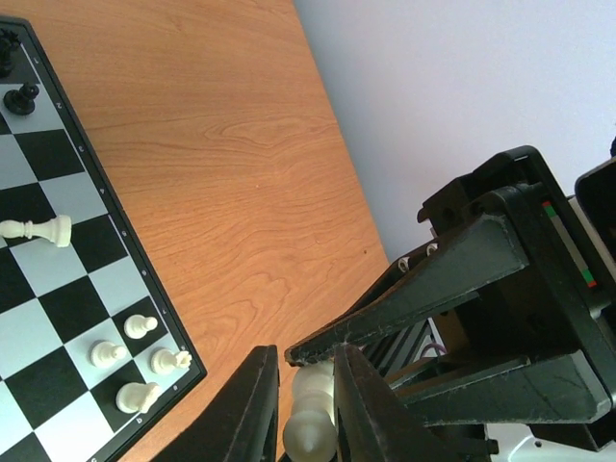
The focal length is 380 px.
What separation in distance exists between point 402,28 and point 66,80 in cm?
54.0

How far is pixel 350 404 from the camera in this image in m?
0.070

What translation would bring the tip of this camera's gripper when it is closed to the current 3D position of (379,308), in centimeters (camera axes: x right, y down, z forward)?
(2.2, -1.2, 1.8)

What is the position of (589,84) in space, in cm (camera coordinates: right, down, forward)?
(40.4, -21.1, 52.8)

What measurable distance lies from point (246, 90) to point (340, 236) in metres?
0.236

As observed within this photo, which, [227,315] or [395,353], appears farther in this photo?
[395,353]

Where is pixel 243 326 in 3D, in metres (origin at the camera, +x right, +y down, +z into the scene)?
(-0.058, 0.089, 0.358)

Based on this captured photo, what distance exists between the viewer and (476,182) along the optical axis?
14.6 cm

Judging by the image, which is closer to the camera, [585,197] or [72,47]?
[585,197]

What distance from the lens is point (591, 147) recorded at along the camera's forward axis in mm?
545

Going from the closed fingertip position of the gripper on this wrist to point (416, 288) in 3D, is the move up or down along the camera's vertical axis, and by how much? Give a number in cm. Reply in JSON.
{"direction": "up", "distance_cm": 1.8}

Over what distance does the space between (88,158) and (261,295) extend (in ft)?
0.665

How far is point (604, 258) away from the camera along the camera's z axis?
13.0cm

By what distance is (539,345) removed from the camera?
0.119 meters

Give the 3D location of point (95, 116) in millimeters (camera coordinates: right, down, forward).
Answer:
(-163, -90, 291)

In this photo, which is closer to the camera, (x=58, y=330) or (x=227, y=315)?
(x=58, y=330)

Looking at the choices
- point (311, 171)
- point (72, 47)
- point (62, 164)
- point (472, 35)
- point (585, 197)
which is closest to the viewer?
point (585, 197)

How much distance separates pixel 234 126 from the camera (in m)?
0.424

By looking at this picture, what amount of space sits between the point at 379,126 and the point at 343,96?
0.299 feet

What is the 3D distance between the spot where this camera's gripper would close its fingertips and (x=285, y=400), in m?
0.310

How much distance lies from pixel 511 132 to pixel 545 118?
0.047 metres

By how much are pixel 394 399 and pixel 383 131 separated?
0.669 m

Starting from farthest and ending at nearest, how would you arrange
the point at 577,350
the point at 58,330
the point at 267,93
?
the point at 267,93
the point at 58,330
the point at 577,350

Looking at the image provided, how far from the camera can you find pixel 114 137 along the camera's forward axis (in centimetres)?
29.9

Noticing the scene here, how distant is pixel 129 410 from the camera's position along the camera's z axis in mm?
232

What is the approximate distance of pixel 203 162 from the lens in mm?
372

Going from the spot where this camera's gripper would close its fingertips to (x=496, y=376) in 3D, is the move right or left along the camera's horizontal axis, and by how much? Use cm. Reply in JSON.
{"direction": "right", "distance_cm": 5.4}
